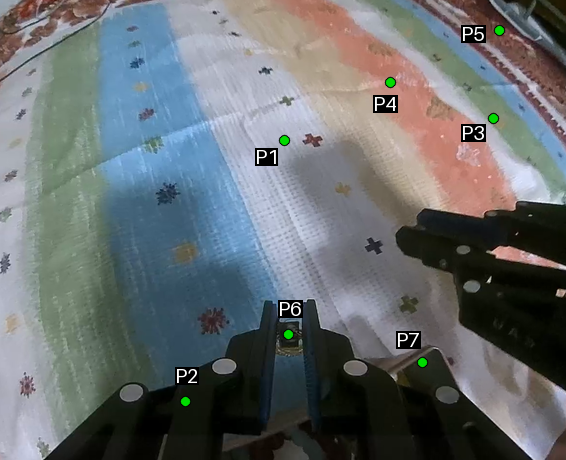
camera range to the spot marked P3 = 354 mm
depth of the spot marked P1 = 274 mm
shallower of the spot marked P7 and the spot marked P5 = the spot marked P7
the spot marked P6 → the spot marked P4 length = 351 mm
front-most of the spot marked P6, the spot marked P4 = the spot marked P6
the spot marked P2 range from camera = 64 mm
